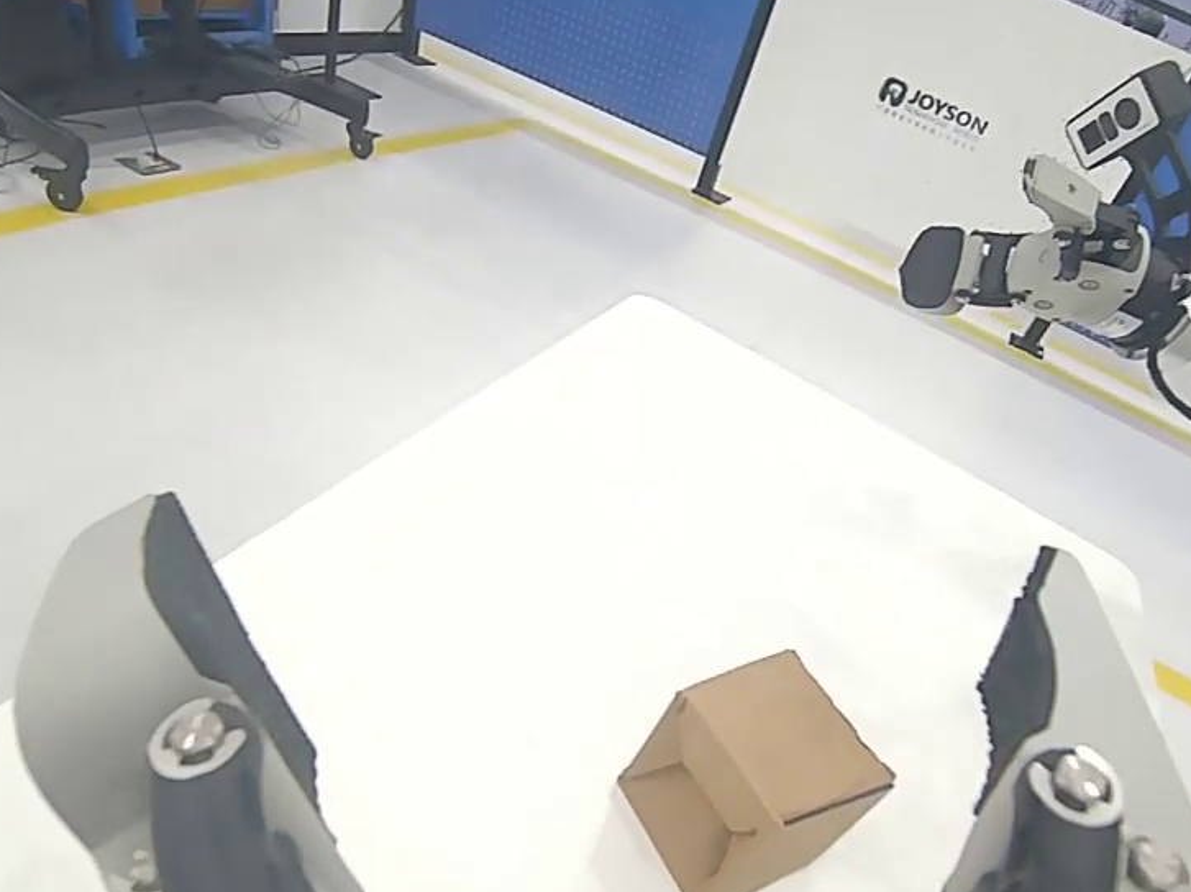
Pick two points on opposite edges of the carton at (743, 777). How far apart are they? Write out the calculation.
Physical size: about 11.4 cm
Endpoints: (647, 835), (846, 717)
Size in the image = sqrt((846 - 647)^2 + (835 - 717)^2) = 231 px
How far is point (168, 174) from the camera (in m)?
2.023
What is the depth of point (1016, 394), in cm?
266.9
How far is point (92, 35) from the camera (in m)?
1.971
